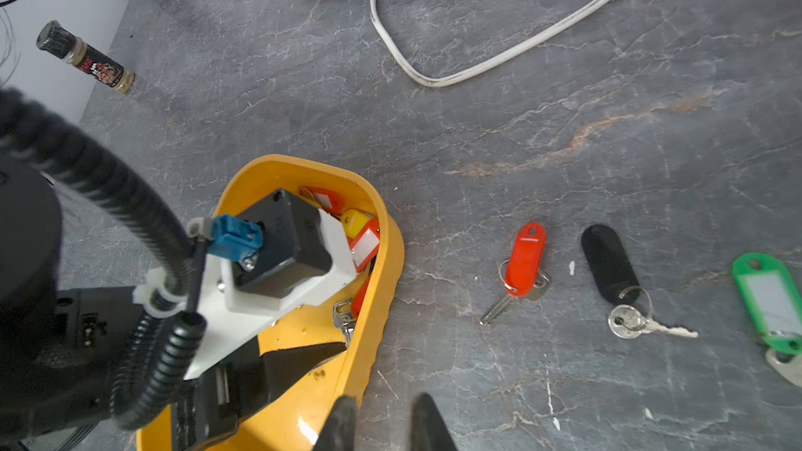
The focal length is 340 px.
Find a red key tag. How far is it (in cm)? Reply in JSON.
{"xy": [532, 237], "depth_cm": 23.0}
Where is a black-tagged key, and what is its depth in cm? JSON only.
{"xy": [606, 256], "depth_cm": 21.4}
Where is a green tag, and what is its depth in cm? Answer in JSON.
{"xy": [774, 302], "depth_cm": 17.9}
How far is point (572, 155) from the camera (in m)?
0.24
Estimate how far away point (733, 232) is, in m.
0.20
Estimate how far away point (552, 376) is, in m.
0.21
